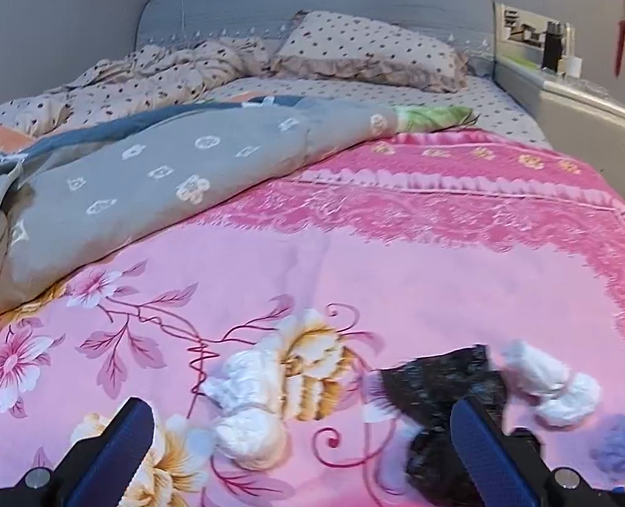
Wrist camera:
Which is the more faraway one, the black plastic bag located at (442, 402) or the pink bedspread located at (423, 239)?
pink bedspread
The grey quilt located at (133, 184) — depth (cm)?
47.6
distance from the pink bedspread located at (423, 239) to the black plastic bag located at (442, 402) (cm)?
21.5
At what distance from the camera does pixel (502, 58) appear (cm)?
140.7
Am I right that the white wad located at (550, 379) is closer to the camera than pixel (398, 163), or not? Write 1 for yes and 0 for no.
1
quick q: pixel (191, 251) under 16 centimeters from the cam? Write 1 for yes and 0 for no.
0
